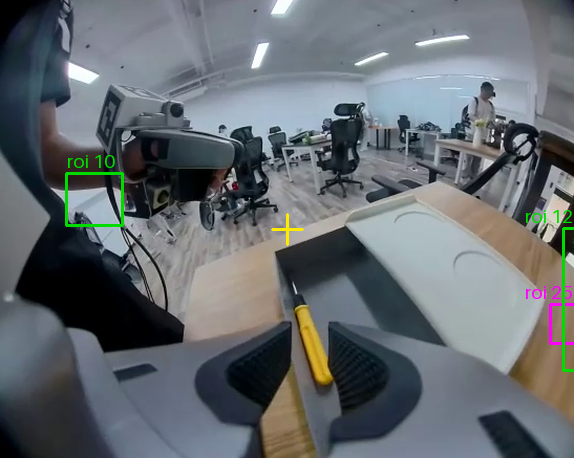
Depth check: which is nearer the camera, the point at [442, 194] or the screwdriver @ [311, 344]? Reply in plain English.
Should be the screwdriver @ [311, 344].
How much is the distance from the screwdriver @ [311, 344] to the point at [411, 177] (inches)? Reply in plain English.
That's roughly 129.4 inches.
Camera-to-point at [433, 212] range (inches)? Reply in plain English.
About 7.2 inches from the camera.
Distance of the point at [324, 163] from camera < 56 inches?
no
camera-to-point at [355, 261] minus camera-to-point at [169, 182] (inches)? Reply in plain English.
The point at [355, 261] sits 2.2 inches further back.
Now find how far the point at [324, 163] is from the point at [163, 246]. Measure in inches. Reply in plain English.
roughly 113.1 inches
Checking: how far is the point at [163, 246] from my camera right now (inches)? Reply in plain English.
Roughly 93.9 inches.
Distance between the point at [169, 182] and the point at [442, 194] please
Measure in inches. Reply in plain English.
approx 24.9 inches
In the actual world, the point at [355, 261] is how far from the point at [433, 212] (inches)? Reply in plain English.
My estimate is 5.8 inches.
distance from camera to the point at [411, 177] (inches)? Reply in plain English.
I'd estimate 91.1 inches.
